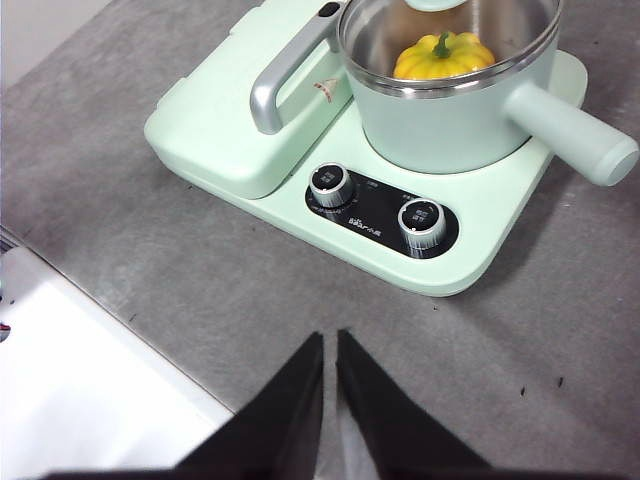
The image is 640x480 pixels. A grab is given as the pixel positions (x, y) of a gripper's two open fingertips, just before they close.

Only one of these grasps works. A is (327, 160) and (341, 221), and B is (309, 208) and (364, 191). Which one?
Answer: A

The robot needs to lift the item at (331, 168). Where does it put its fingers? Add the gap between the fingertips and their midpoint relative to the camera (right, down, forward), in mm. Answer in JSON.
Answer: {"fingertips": [[322, 159], [344, 222]], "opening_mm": 74, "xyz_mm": [4, -41, 376]}

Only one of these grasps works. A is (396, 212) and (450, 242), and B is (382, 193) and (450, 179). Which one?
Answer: A

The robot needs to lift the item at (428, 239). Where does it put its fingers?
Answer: [[386, 234], [460, 222]]

